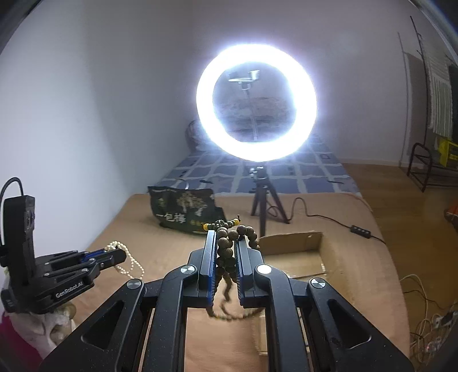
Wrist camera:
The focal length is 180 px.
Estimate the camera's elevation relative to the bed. 35.5 cm.
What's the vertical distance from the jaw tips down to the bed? 26.1 cm.
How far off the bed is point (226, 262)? 26.5 cm.
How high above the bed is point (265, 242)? 5.1 cm.
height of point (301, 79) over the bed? 38.7 cm.
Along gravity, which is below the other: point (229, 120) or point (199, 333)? Point (199, 333).
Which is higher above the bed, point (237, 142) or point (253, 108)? Point (253, 108).
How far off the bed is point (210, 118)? 31.6 cm.
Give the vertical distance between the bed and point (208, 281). 28.6 cm.
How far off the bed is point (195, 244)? 0.0 cm.
